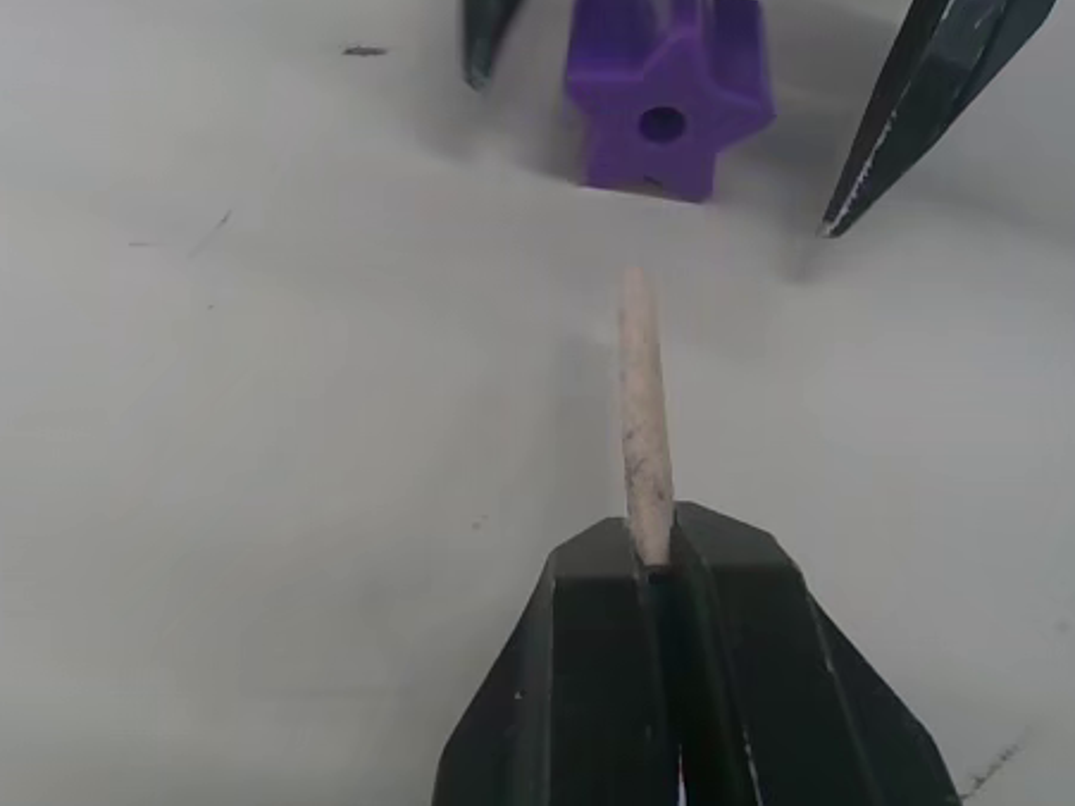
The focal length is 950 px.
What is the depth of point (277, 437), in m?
0.127
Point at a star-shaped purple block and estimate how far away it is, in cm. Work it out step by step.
Location: (666, 98)
Edges: (562, 79), (766, 55)
Size in pixels = sqrt((766 - 562)**2 + (79 - 55)**2) = 205 px
True size ~ 3.3 cm
Distance from the camera = focal length * true size / size in pixels = 950 * 3.3 / 205 = 15.3 cm
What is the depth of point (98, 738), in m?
0.106
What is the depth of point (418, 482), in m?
0.126
